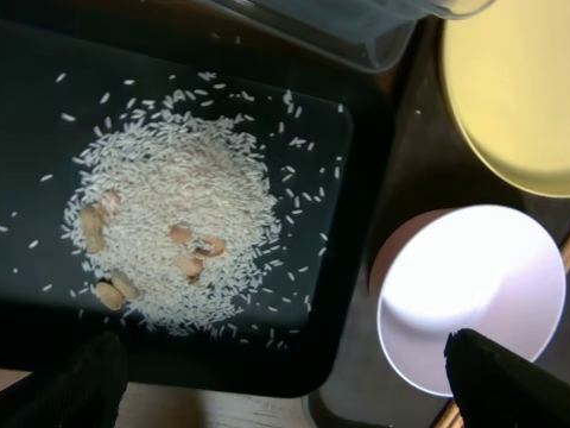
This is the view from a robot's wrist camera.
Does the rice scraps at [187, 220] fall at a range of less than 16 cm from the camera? nope
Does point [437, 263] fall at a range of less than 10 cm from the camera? nope
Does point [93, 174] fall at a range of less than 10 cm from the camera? nope
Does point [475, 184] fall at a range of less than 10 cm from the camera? nope
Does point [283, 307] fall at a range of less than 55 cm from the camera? yep
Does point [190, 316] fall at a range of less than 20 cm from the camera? nope
